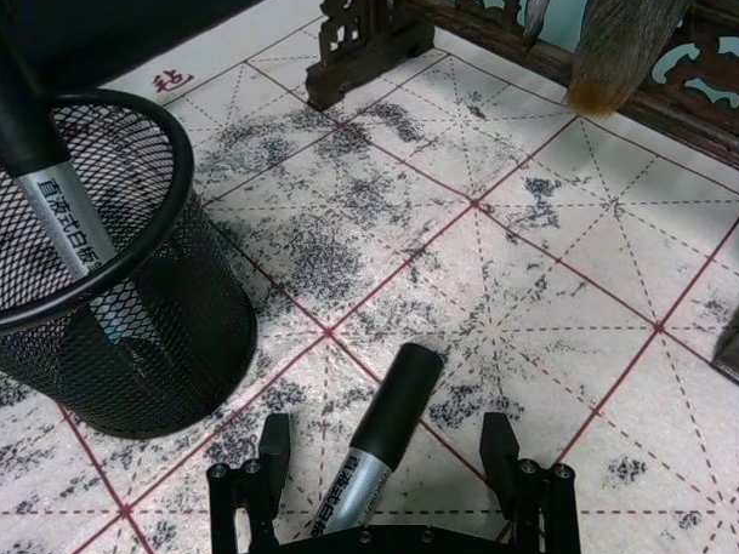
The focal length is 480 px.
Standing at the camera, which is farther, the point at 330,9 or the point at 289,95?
the point at 289,95

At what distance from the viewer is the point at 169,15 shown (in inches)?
14.18

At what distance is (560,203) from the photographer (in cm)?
24.3

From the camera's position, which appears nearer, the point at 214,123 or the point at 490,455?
the point at 490,455

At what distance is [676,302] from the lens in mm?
209

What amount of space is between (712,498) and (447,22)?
9.22 inches

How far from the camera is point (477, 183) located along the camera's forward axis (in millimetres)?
252

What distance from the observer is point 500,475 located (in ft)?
0.466

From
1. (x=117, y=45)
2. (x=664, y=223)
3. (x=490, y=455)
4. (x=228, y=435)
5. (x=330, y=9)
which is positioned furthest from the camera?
(x=117, y=45)

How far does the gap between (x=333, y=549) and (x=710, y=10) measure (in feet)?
0.669

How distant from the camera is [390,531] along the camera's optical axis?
0.341ft

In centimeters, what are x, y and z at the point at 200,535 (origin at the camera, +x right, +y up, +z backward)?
(-5.9, -9.1, -16.5)

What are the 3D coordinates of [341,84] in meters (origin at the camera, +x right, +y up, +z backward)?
(-0.017, 0.118, -0.290)

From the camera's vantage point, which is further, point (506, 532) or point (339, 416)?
point (339, 416)

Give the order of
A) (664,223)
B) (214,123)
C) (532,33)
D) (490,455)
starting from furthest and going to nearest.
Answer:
1. (214,123)
2. (664,223)
3. (532,33)
4. (490,455)

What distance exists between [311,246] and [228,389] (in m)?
0.078

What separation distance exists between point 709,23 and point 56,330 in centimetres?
22.7

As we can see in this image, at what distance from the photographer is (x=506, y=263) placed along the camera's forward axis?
0.223 m

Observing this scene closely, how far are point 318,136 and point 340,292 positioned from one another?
109 mm

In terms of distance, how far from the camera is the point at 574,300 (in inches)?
8.31

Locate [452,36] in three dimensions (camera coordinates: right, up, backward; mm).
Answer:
(57, 167, -332)

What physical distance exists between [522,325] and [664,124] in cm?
10.0

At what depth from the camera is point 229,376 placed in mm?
188
